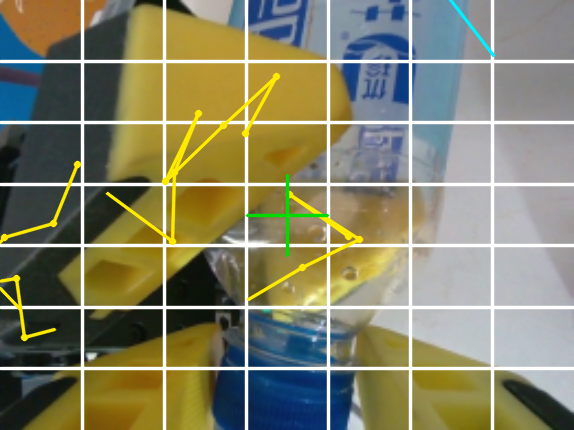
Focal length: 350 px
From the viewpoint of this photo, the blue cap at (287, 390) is 6.7 centimetres away.
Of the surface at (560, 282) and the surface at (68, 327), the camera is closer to the surface at (68, 327).
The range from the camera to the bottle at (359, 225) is 7.1 centimetres.
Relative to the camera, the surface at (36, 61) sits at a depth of 43.8 centimetres.
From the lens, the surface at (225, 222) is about 6.3 centimetres away.
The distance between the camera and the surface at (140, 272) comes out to 6.6 centimetres.
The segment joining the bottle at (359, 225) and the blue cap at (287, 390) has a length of 3.5 centimetres.
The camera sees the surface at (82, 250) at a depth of 5.3 centimetres.
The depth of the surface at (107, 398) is 5.8 centimetres.
